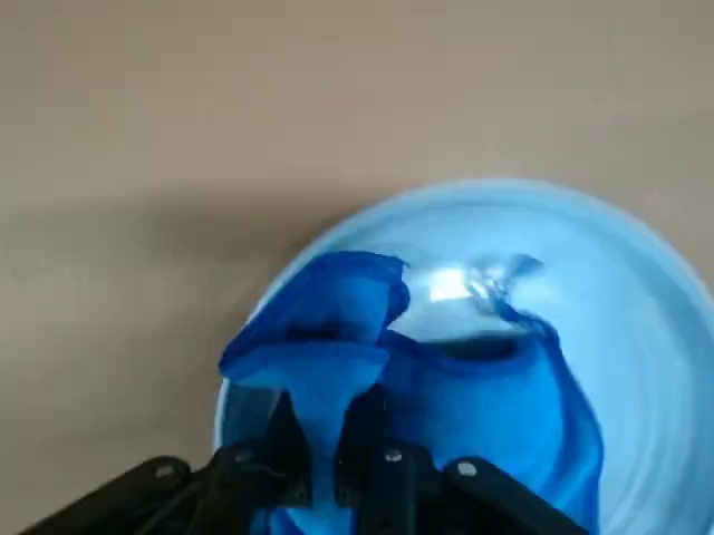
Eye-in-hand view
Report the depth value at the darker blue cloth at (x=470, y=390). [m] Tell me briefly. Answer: 0.15 m, roughly.
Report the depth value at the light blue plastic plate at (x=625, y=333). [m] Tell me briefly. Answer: 0.17 m, roughly.
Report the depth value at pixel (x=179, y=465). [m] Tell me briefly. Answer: 0.10 m, roughly.
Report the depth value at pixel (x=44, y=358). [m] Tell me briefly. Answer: 0.18 m, roughly.
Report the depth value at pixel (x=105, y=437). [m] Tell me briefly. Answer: 0.18 m, roughly.
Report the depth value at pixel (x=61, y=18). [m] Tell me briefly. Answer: 0.16 m, roughly.
